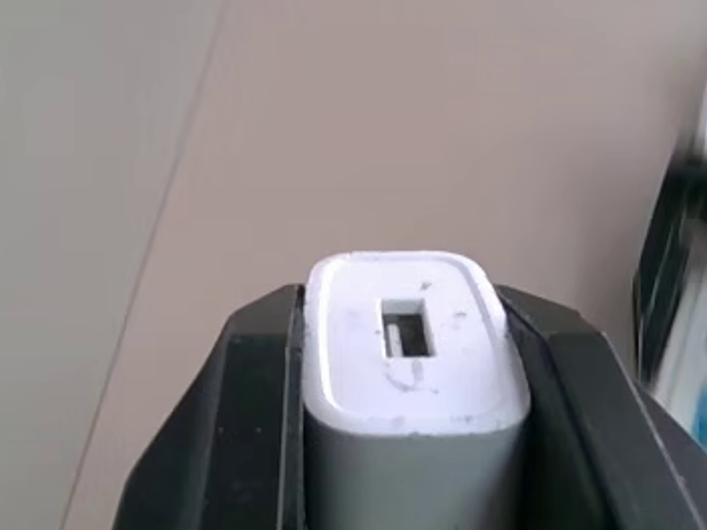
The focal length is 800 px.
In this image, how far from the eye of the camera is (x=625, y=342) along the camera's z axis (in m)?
0.295

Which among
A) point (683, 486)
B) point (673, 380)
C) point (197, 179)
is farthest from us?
point (197, 179)

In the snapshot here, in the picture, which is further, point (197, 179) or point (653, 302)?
point (197, 179)

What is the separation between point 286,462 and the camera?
2.45 inches

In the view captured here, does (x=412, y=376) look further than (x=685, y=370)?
No

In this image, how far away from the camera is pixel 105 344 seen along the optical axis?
0.321 meters

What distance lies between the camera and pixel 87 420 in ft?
0.987

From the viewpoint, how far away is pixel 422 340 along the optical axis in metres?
0.084

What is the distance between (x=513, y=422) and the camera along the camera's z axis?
0.233 ft

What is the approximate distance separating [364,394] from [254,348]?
0.012m

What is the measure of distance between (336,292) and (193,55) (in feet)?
1.201

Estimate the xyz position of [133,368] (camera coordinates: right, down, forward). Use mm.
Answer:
(-88, 41, 312)

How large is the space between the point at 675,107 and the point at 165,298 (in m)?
0.239

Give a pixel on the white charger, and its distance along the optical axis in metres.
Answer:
(412, 452), 0.070 metres

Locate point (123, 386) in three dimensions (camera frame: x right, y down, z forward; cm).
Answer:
(-9.1, 4.8, 30.8)

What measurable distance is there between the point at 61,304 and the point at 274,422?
0.294m

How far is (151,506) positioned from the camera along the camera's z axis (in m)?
0.061

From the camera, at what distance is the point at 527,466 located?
0.075m
